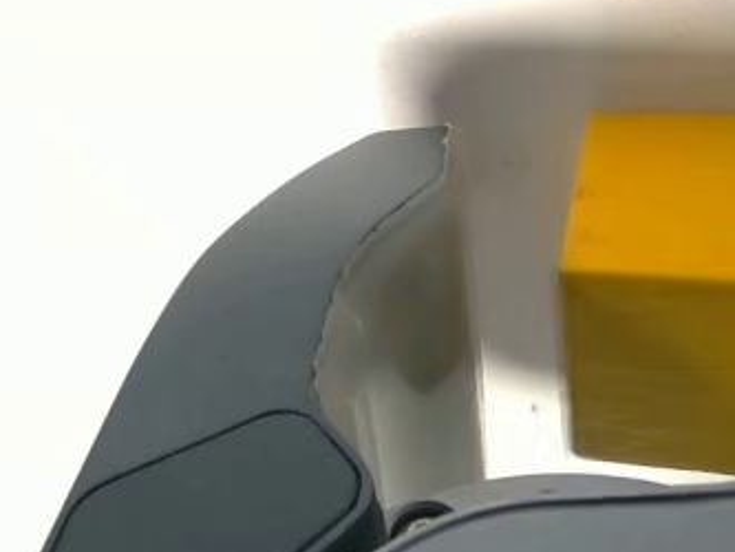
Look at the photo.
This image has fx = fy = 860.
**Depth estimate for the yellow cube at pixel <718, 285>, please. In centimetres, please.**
Its depth is about 9.8 cm.

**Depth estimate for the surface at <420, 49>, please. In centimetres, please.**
Its depth is about 13.8 cm.

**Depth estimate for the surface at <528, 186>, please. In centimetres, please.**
Its depth is about 15.0 cm.

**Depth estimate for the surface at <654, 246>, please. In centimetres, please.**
Its depth is about 10.5 cm.

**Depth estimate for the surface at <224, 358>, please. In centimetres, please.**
Its depth is about 8.3 cm.

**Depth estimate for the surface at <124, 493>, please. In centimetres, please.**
Its depth is about 7.4 cm.

